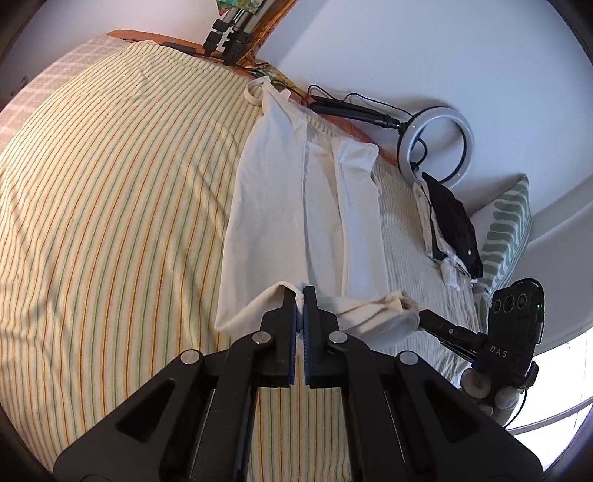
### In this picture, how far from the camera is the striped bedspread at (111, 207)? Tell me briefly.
Roughly 13.6 centimetres from the viewpoint.

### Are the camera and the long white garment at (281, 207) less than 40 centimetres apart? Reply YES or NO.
YES.

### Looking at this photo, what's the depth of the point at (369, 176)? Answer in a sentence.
Its depth is about 36.3 centimetres.

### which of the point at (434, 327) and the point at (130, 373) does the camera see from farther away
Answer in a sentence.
The point at (434, 327) is more distant.

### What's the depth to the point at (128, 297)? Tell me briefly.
12.3 centimetres, roughly.

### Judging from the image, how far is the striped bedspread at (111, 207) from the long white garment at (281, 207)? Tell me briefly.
Looks like 16.3 centimetres.

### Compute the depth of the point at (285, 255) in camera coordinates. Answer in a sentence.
Its depth is about 21.0 centimetres.

